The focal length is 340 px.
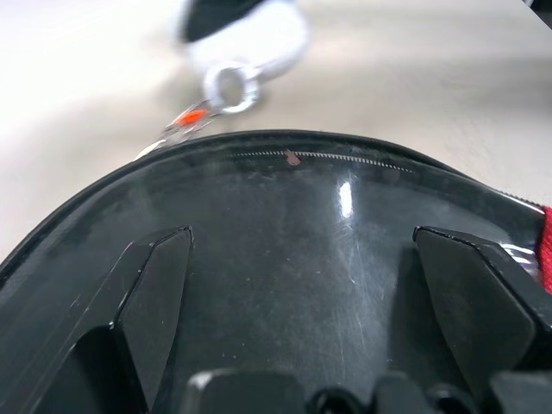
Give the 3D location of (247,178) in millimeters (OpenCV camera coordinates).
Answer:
(-11, -11, 128)

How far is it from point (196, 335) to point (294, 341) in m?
0.03

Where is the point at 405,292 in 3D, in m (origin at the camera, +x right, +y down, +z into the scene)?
(0.037, 0.025, 0.098)

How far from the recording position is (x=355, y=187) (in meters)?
0.12

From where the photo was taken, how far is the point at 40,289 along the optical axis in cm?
9.9

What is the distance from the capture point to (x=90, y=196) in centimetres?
12.3

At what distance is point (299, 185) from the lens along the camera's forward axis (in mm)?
125

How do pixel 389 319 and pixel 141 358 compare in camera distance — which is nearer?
pixel 141 358

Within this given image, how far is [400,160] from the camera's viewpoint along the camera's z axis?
0.13 metres

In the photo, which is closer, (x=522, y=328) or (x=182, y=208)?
(x=522, y=328)

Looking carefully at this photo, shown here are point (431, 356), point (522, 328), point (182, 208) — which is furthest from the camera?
point (182, 208)

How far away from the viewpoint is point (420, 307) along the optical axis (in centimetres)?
9.5

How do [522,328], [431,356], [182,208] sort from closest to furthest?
[522,328], [431,356], [182,208]

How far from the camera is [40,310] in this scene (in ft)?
0.31

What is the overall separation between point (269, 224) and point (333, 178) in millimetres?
30

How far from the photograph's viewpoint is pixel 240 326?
0.306 feet

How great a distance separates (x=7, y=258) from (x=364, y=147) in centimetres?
12.5

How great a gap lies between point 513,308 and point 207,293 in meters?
0.07

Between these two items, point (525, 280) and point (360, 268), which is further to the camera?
point (360, 268)

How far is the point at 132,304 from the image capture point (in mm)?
62

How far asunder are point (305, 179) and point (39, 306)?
0.303 ft

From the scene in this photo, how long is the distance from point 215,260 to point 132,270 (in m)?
0.04

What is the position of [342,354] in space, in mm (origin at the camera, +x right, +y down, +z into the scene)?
(17, 38, 88)
